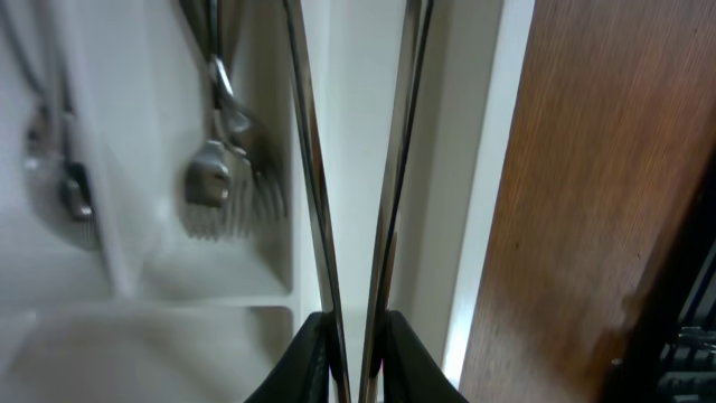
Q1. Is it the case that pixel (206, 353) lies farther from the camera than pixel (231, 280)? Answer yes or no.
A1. Yes.

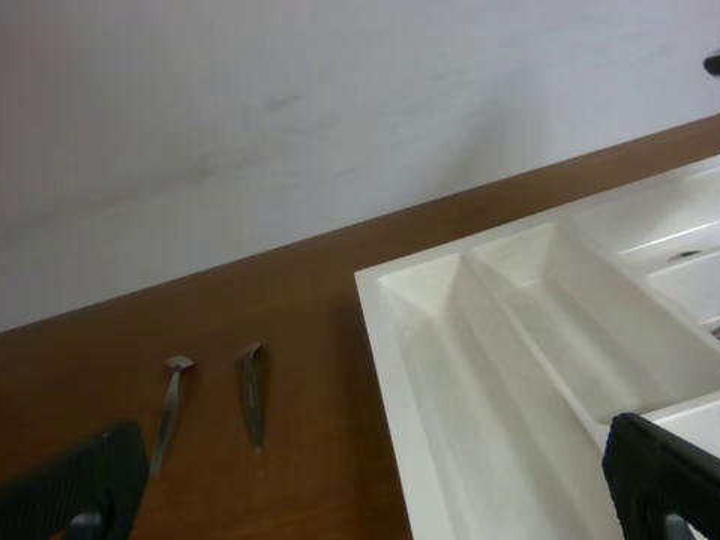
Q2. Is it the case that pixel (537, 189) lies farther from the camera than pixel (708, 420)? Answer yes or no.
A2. Yes.

